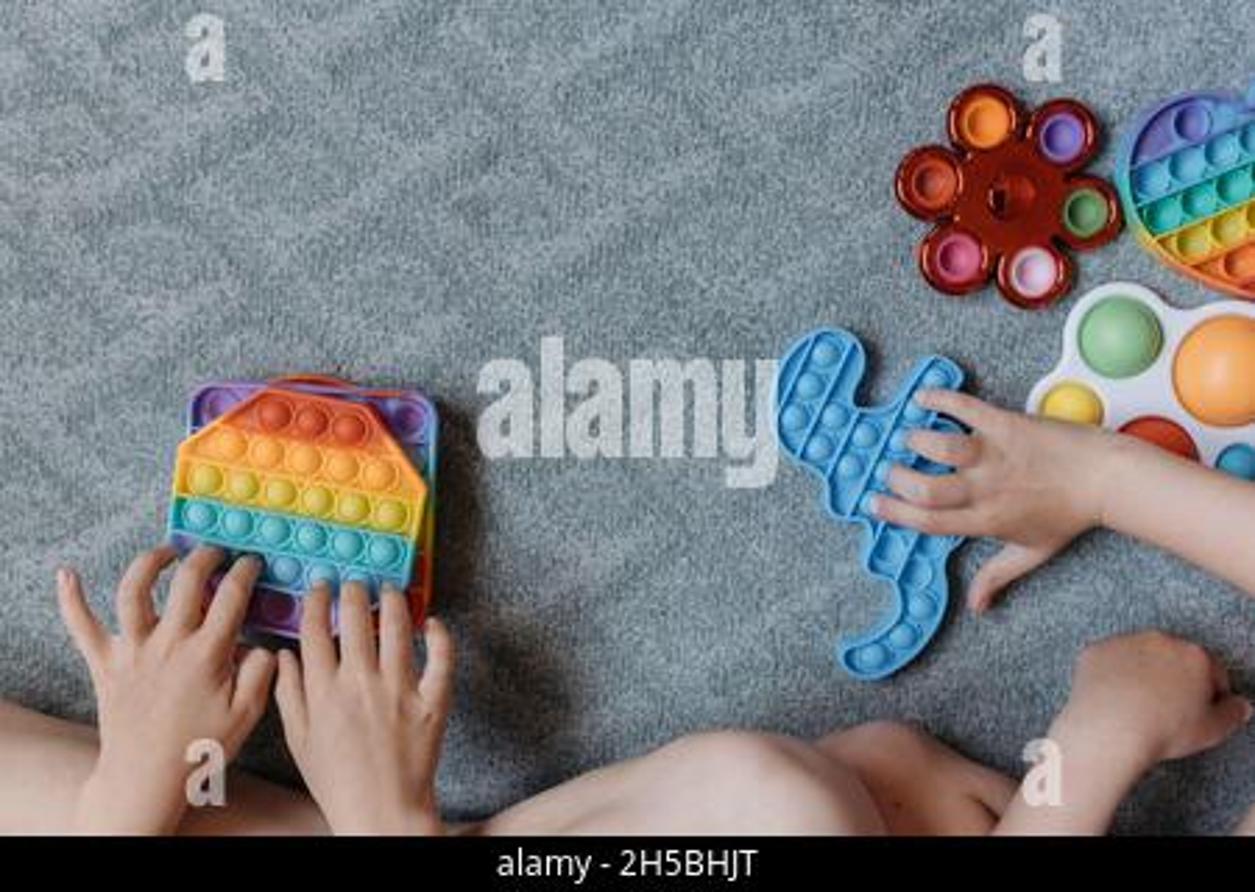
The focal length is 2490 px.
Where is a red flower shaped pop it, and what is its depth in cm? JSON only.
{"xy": [1008, 196], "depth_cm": 109.1}
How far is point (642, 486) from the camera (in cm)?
110.7
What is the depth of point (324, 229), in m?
1.108
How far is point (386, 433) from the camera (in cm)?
108.2
